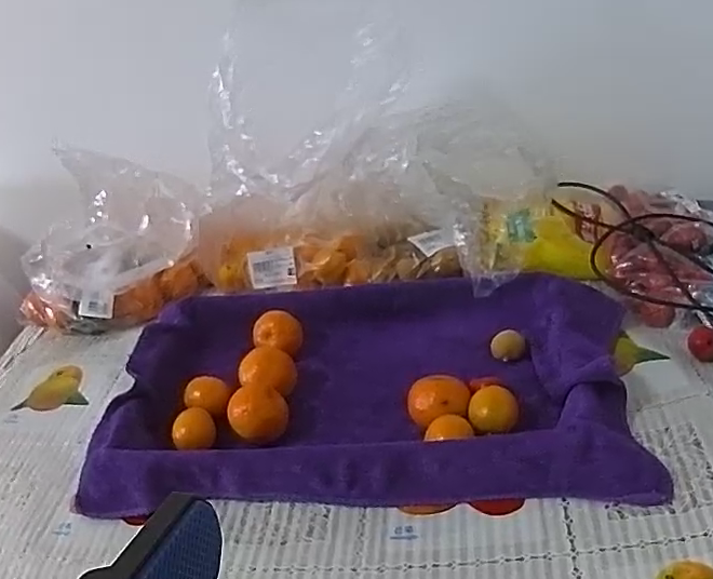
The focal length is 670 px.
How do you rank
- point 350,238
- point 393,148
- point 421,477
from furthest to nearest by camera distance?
point 350,238
point 393,148
point 421,477

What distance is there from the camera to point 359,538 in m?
0.376

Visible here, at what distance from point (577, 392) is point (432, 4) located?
41.9cm

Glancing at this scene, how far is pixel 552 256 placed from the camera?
571 millimetres

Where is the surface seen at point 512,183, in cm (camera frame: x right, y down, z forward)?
(12.2, -8.5, 51.2)

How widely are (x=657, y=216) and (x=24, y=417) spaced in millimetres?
611

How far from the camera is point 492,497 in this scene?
1.250 ft

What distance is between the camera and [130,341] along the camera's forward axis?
0.624m

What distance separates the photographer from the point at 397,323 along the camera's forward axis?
0.564 metres

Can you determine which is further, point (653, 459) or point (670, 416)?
point (670, 416)

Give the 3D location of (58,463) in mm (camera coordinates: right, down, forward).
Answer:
(-243, 133, 481)

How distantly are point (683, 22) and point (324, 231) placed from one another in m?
0.419

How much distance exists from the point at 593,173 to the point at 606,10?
17.9 centimetres

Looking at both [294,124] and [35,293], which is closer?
[294,124]

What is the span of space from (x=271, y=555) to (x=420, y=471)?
10.5cm

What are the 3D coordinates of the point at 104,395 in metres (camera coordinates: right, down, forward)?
(-0.226, 0.090, 0.553)

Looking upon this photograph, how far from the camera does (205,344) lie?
57.6cm

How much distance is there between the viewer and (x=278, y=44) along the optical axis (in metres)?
0.523

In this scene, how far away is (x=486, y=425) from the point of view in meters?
0.411

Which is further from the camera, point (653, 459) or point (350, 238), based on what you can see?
point (350, 238)

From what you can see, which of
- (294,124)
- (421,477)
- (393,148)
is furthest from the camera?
(294,124)

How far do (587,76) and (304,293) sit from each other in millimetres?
358

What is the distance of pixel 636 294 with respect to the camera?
19.12 inches
